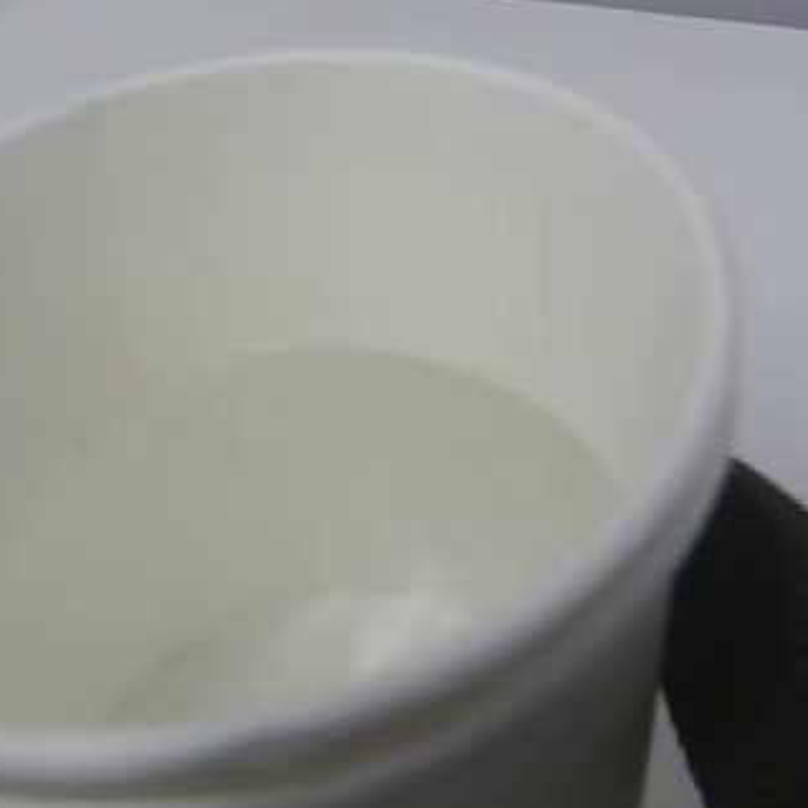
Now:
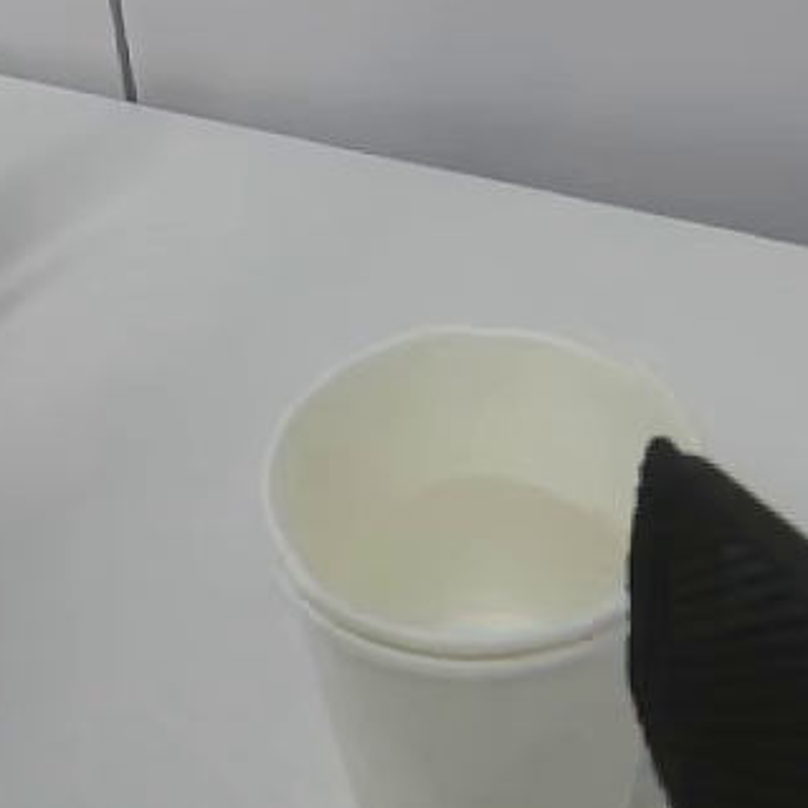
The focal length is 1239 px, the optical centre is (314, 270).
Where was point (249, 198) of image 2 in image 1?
[128, 32]
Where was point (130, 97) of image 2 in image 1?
out of view
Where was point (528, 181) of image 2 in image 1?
out of view
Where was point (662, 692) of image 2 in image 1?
on the gripper
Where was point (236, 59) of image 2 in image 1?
out of view
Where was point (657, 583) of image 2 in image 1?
on the gripper
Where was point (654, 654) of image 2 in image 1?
on the gripper
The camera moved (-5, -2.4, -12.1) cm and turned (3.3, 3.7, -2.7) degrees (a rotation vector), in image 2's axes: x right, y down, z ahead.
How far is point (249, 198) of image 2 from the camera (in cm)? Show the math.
Match in image 1: (128, 32)
Lens distortion: small
Corrected for the turn = (128, 32) rotated by (-3.3, -3.7, 2.7) degrees = (57, 93)
Shift in x = 57 - 249 = -192 px
Pixels from centre = 57 - 314 = -257 px
Depth = (focal length * move right - pixels from centre * move ahead) / shift = (1239 * (-5) - (-257) * (-12.1)) / (-192) = (-6195 - 3109.7) / (-192) = -9304.7 / (-192) = 48.5 cm
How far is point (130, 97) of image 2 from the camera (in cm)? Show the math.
Match in image 1: out of view, so can't triangulate
Depth: about 60.1 cm
